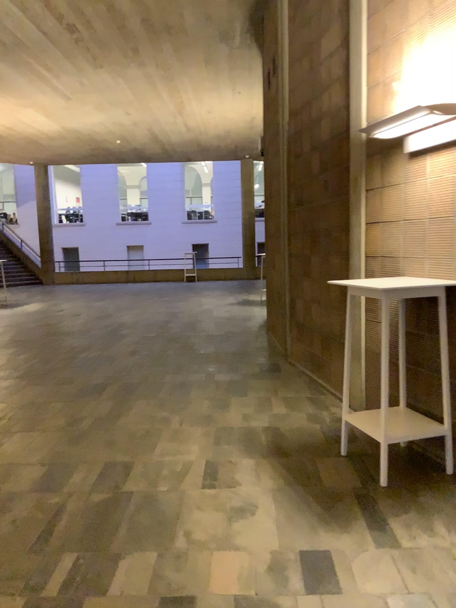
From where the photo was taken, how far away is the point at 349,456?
3344mm

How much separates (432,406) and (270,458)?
111 cm

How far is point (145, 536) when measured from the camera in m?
2.50

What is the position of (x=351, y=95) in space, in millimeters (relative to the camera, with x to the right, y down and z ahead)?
(983, -1598, 3990)

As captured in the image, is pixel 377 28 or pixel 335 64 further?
pixel 335 64

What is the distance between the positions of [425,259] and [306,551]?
195cm

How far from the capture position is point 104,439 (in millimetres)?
3740

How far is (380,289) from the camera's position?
297 cm

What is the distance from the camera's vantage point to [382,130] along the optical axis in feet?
10.3

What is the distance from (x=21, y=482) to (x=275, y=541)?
163 centimetres

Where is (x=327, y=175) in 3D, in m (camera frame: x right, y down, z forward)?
(0.92, -1.12, 4.64)

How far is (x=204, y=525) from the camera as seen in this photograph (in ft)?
8.50

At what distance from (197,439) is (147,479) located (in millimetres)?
682

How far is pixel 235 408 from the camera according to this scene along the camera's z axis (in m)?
4.39

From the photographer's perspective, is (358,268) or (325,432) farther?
(358,268)

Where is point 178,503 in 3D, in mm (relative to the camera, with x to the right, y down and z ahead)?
(-272, 1145, 2807)

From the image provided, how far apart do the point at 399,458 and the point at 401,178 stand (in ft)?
6.18

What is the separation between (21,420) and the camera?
4172mm

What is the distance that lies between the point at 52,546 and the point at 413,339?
8.23 feet

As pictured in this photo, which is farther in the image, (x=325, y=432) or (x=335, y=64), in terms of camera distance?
(x=335, y=64)

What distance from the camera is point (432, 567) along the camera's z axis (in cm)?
222
